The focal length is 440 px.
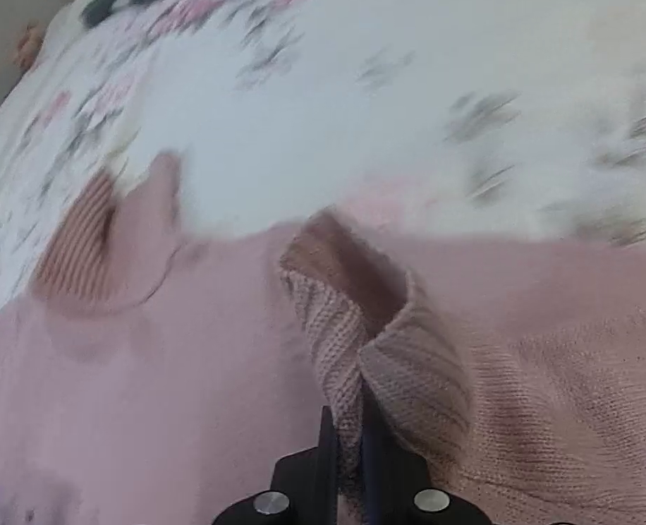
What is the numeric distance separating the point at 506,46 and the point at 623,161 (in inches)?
5.29

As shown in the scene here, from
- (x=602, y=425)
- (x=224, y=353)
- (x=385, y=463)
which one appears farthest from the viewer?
(x=224, y=353)

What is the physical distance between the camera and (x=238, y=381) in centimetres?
23.0

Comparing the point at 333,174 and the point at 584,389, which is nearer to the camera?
the point at 584,389

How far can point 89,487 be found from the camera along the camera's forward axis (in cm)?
23.9

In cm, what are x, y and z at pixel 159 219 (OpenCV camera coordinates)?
(-13.7, -3.8, 34.5)

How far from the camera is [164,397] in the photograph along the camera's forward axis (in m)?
0.248

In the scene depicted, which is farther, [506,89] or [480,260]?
[506,89]

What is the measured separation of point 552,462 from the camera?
0.420 ft

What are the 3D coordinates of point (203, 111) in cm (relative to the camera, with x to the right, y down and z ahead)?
(-12.6, -16.0, 42.6)

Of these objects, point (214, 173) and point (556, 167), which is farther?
point (214, 173)

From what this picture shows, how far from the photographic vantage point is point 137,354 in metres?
0.278

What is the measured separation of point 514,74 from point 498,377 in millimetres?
209

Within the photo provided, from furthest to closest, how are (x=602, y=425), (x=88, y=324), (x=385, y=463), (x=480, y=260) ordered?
1. (x=88, y=324)
2. (x=480, y=260)
3. (x=602, y=425)
4. (x=385, y=463)

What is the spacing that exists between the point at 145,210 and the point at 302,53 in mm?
212

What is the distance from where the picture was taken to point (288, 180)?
0.982 feet

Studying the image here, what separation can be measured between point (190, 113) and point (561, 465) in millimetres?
450

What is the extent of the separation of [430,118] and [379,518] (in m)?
0.246

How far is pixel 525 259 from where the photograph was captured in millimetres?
194

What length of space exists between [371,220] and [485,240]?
68 millimetres

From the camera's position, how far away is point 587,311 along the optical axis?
0.535 ft

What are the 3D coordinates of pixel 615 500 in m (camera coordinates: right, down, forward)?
(0.107, 0.085, 0.114)

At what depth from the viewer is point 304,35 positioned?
1.376 ft
